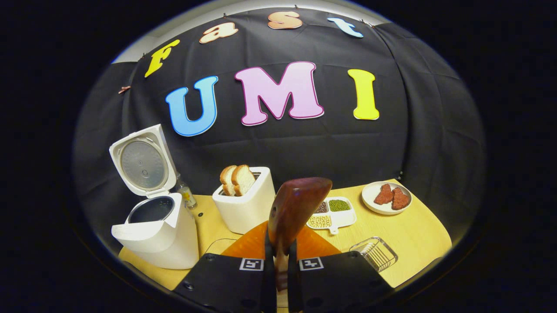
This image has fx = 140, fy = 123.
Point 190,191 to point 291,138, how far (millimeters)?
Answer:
528 mm
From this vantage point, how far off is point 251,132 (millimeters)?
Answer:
589 mm
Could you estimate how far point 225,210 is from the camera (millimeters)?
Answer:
320 mm
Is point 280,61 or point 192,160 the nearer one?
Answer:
point 280,61
